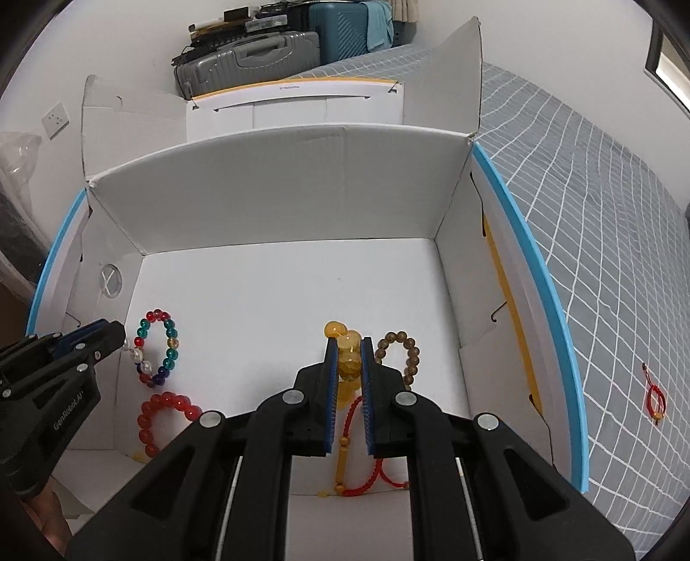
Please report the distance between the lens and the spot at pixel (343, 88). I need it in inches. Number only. 12.6
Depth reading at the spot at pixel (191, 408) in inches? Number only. 6.5
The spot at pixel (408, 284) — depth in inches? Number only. 9.1
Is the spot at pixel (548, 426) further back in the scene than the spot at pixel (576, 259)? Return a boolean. false
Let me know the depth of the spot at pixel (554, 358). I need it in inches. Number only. 3.7
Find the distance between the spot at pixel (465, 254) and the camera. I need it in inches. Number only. 7.5
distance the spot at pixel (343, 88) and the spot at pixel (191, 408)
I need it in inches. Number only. 17.0
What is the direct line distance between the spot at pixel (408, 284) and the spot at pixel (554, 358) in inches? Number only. 5.9
